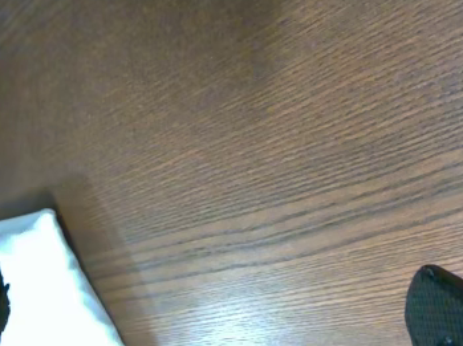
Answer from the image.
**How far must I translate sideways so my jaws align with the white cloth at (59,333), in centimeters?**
left by 10.6cm

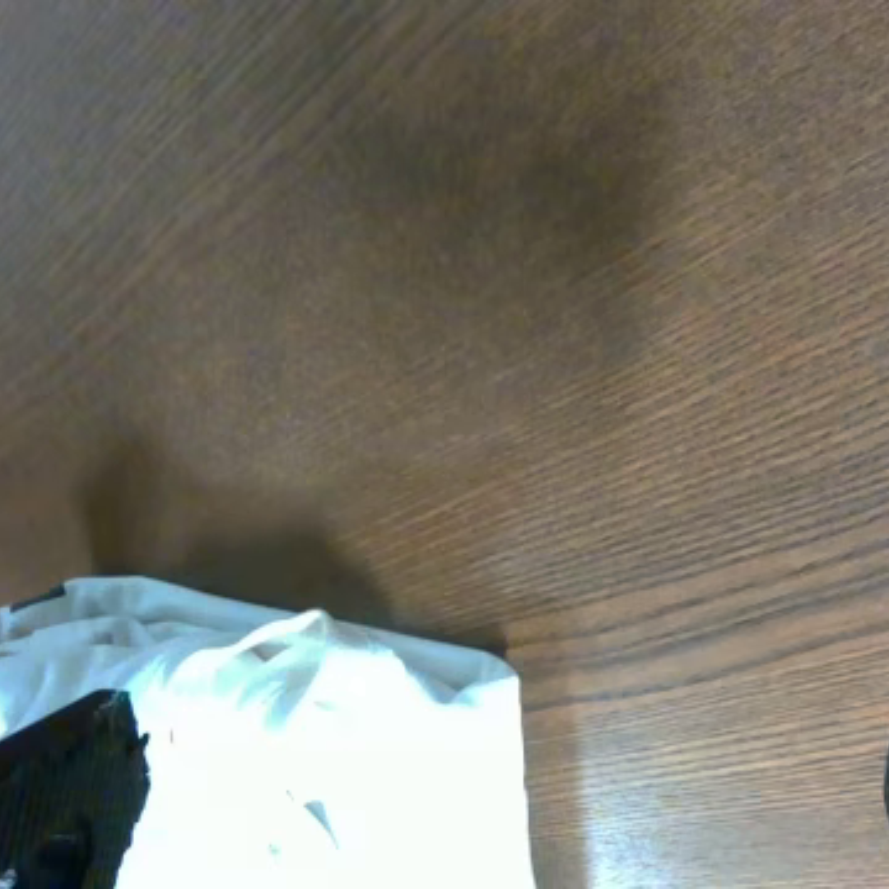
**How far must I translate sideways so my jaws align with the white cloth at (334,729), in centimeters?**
left by 5.5cm

